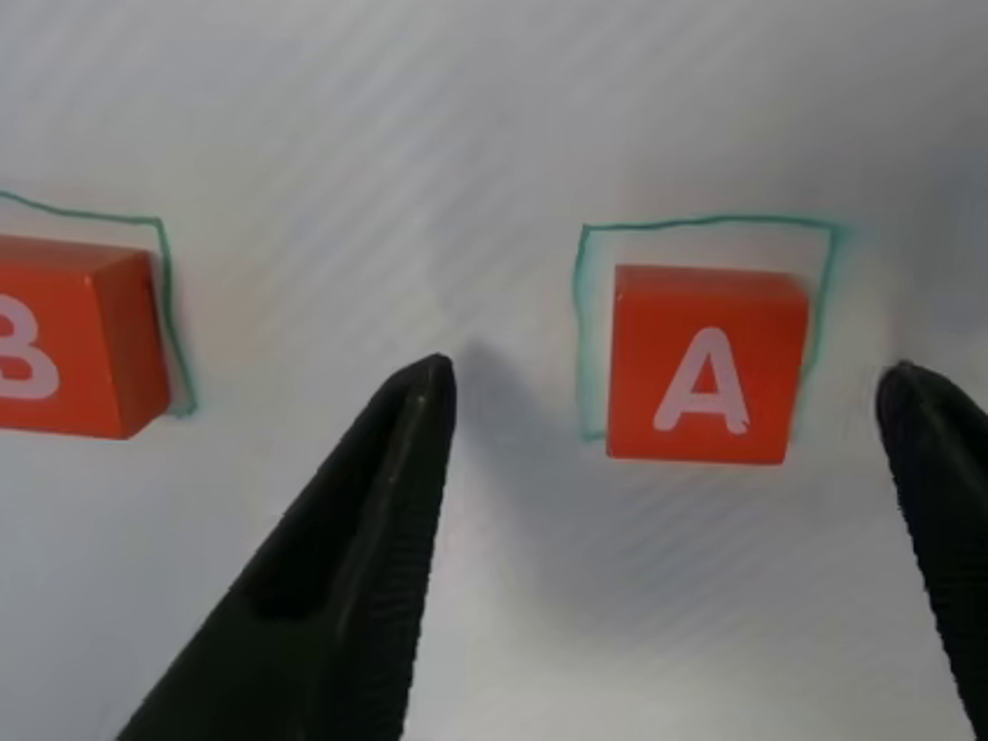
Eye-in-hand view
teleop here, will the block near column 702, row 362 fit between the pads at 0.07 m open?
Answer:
yes
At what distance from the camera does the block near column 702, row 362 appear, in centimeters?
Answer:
11.8
